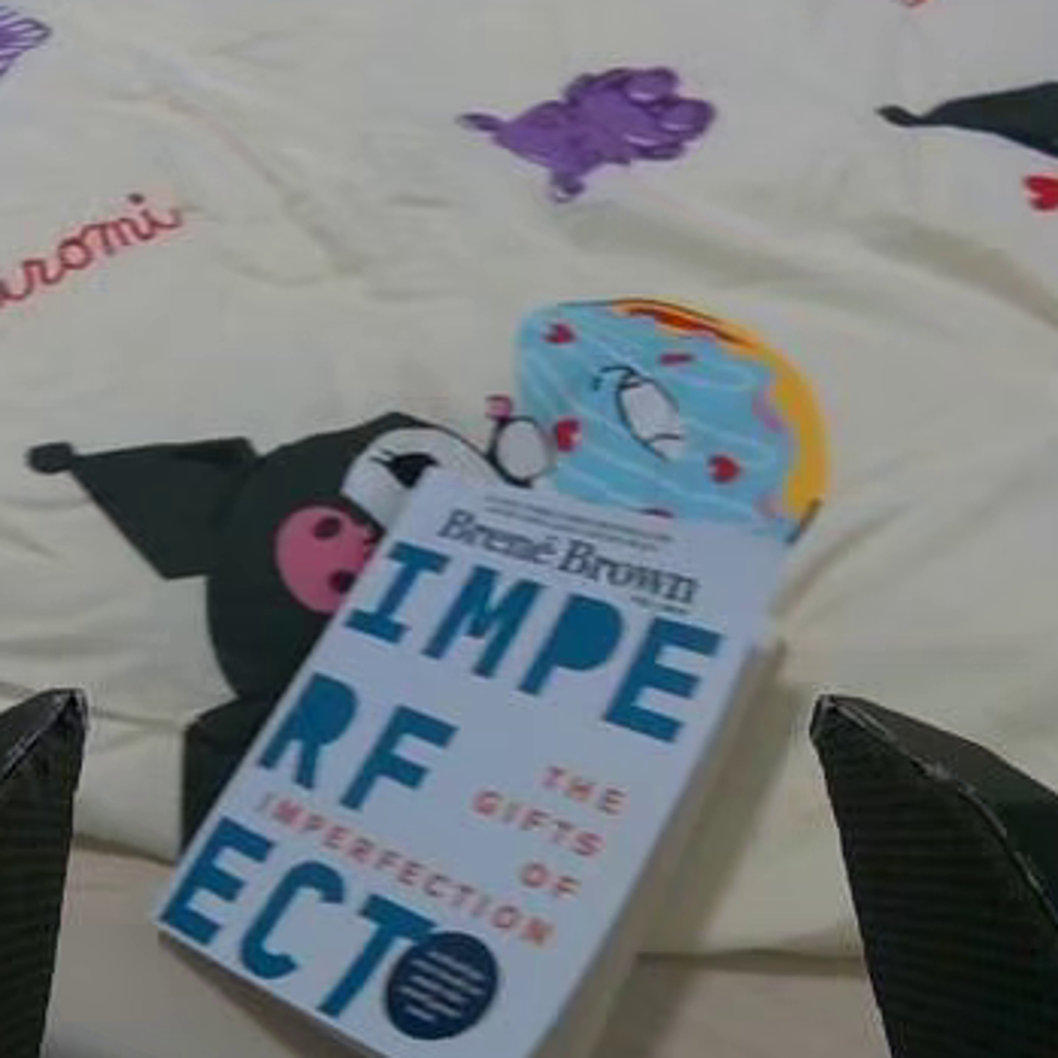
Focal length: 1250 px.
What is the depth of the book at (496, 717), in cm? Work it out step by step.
Actual size ~ 19.4 cm
Edges: (346, 1039), (595, 506)
Apparent size = sqrt((595 - 346)**2 + (1039 - 506)**2) = 588 px
Depth = focal length * actual size / apparent size = 1250 * 19.4 / 588 = 41.2 cm
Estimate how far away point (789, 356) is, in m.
0.495
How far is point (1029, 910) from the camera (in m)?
0.080
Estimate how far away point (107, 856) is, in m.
0.431
